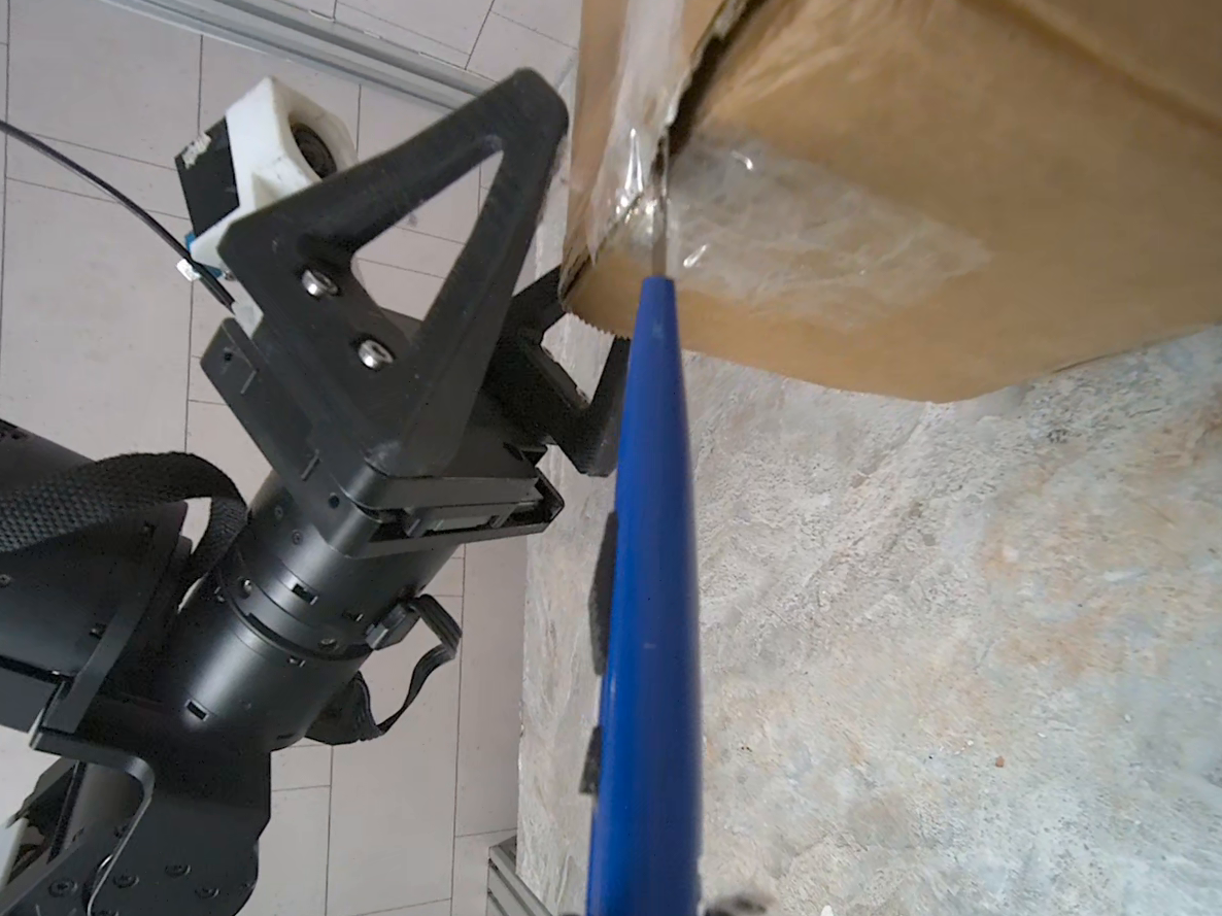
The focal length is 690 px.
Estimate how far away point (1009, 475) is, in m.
0.25
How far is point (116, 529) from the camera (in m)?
0.19
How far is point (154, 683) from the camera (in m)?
0.22
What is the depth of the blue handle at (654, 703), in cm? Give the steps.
Physical span: about 1.3 cm
Edge pixels: (601, 702), (698, 704)
Apparent span = sqrt((698 - 601)^2 + (704 - 702)^2) = 97 px
Distance from the camera = focal length * physical span / apparent span = 690 * 1.3 / 97 = 9.2 cm
